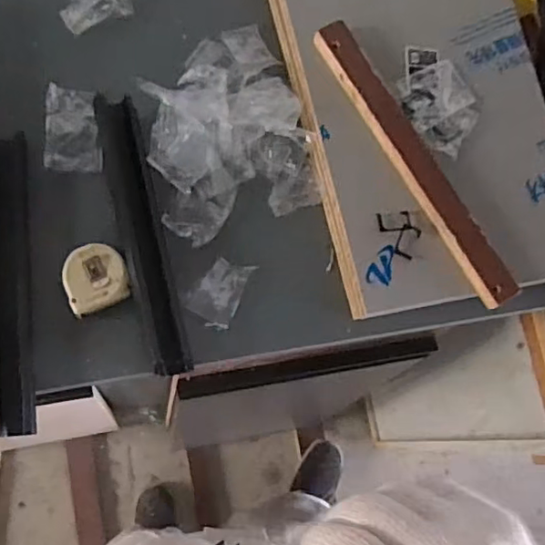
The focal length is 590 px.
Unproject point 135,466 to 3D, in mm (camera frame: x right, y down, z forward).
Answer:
(-316, 447, 1279)

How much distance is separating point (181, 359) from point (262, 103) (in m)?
0.30

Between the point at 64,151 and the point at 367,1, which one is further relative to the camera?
the point at 367,1

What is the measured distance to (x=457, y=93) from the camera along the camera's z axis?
72.2 cm

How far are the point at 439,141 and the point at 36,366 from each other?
1.629ft

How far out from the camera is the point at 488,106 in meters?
0.72

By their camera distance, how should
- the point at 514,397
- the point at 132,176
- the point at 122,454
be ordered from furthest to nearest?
the point at 122,454 > the point at 514,397 > the point at 132,176

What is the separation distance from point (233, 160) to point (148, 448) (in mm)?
843

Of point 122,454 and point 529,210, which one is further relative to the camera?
point 122,454

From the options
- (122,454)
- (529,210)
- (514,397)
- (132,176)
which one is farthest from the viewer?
(122,454)

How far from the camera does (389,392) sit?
4.090 ft

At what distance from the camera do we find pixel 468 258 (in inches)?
25.66

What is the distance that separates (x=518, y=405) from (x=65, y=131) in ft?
2.33

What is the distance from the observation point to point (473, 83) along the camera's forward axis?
73.4 centimetres

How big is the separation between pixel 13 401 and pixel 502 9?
27.98 inches

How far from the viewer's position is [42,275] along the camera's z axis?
0.60 m

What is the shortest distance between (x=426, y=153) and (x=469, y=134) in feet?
0.26

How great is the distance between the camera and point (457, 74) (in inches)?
28.77

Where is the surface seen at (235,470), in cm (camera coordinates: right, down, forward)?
(-8.8, 46.5, 131.5)

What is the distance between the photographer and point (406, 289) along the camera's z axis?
662mm

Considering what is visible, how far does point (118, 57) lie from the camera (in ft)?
2.33

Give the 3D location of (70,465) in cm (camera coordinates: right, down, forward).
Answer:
(-45.8, 43.8, 125.1)
